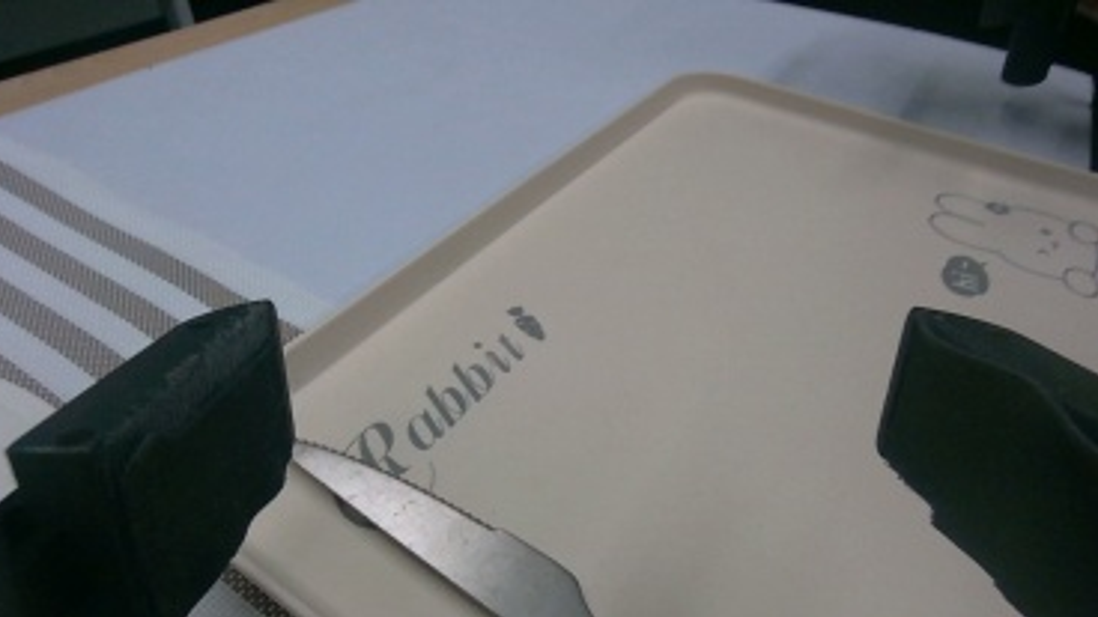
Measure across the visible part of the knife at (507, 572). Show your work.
Real size ~ 1.9 cm
Endpoints: (483, 605), (528, 546)
Size in the image = sqrt((528 - 483)**2 + (605 - 546)**2) = 74 px
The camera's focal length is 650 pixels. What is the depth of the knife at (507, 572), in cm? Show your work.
Distance = focal length * real size / size in the image = 650 * 1.9 / 74 = 16.7 cm
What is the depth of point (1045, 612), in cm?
6.6
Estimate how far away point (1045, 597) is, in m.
0.066
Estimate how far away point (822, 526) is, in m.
0.180
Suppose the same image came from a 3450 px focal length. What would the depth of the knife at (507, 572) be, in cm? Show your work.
Distance = focal length * real size / size in the image = 3450 * 1.9 / 74 = 88.6 cm
